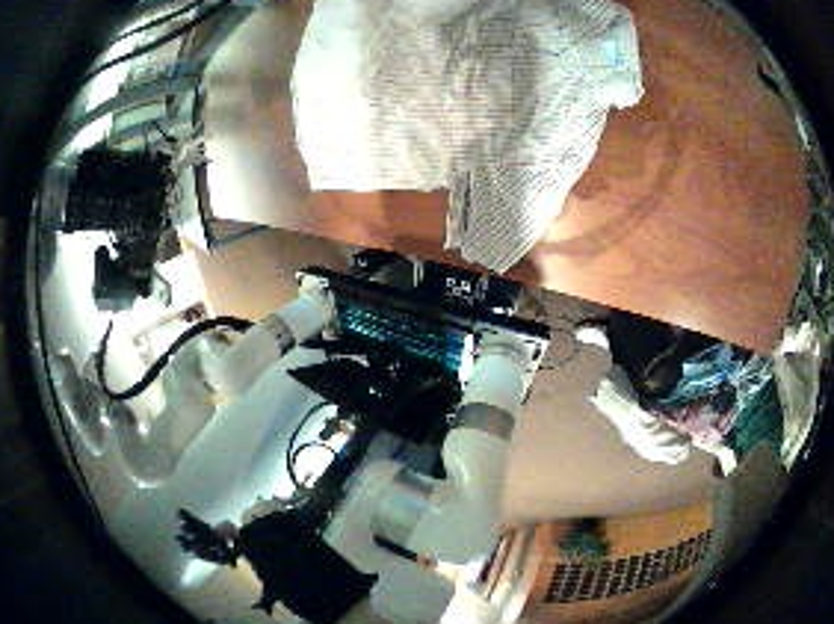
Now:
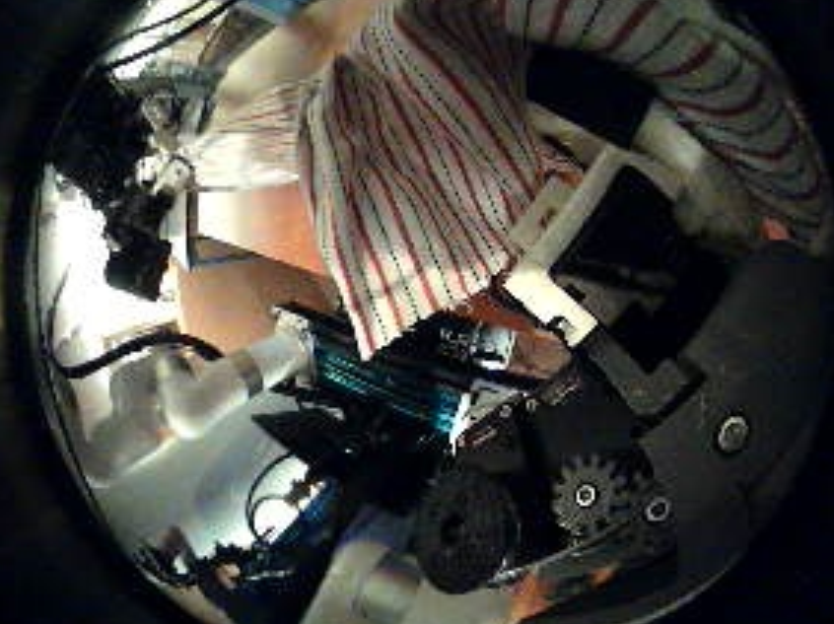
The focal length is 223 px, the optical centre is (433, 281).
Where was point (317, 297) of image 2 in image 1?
[335, 259]
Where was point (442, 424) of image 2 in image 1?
[450, 362]
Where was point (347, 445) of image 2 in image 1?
[371, 385]
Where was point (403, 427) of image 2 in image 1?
[419, 367]
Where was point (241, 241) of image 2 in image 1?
[254, 216]
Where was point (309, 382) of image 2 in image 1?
[334, 335]
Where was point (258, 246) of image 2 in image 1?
[272, 219]
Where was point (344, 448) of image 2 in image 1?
[368, 388]
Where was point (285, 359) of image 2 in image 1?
[311, 316]
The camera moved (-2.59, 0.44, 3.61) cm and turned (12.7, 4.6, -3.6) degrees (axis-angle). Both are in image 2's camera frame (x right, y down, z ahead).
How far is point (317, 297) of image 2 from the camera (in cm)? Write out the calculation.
In image 1: (335, 259)
Lens distortion: small
With the camera's turn undone = (335, 259) rotated by (-12.7, -4.6, 3.6) degrees = (313, 302)
Parallax in y = 302 - 297 = 5 px, too small to triangulate
Depth by eye ≈ 132.6 cm
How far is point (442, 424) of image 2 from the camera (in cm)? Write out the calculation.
In image 1: (450, 362)
Lens distortion: too large to triangulate
Depth by eye ≈ 36.3 cm
